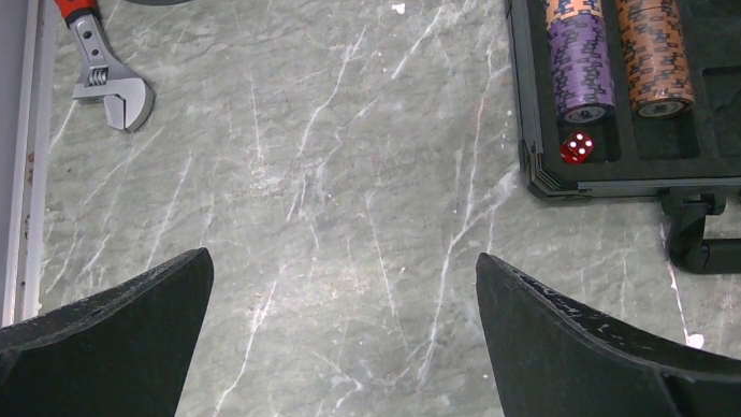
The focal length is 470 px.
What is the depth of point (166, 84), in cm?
41.4
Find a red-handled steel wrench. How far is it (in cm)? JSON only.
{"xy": [110, 84], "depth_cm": 40.1}
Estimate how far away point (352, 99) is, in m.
0.397
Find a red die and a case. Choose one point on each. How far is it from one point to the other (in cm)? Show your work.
Red die: at (578, 145), depth ≈ 33.0 cm
Case: at (732, 148), depth ≈ 32.1 cm
Offset in the image plane ≈ 10.5 cm
Depth offset = 33.0 − 32.1 = 0.9 cm
Straight-line distance = √(offset in the image plane² + depth offset²) = √(10.5² + 0.9²) = 10.5 cm
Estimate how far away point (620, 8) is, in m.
0.337
